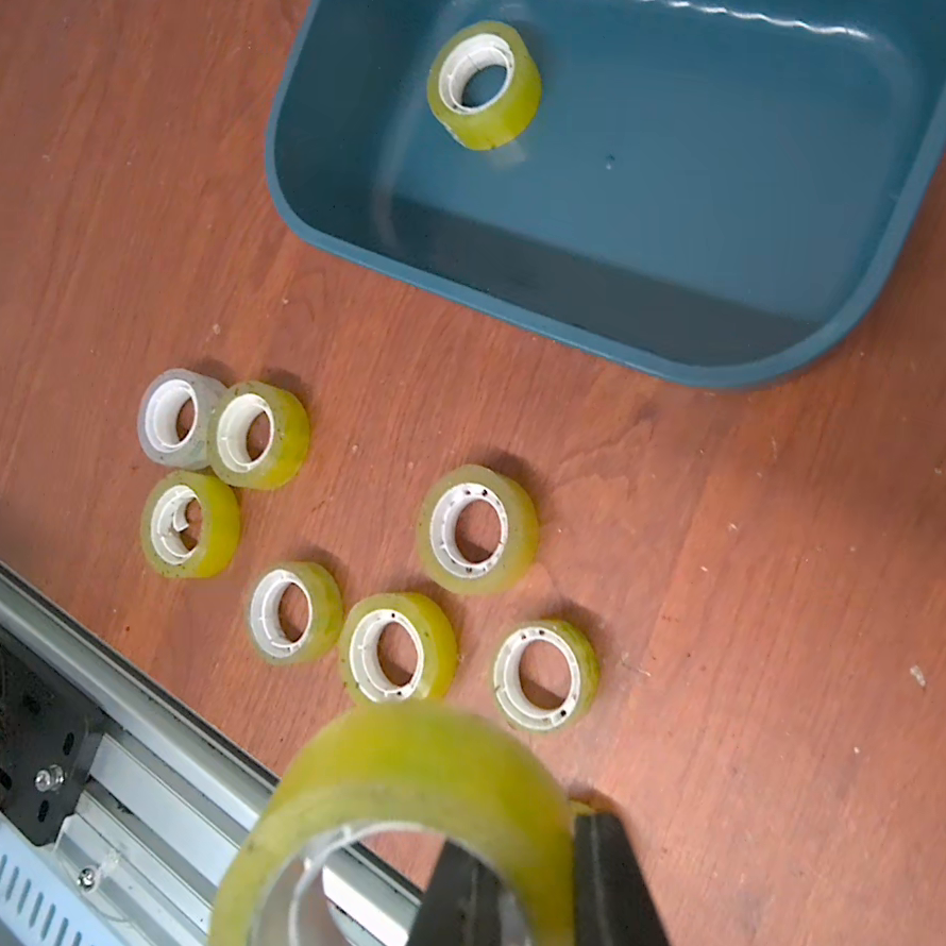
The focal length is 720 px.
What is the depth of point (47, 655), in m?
0.387
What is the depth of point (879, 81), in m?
0.265
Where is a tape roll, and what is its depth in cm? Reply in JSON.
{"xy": [483, 49], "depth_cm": 31.6}
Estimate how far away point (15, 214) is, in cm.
45.1
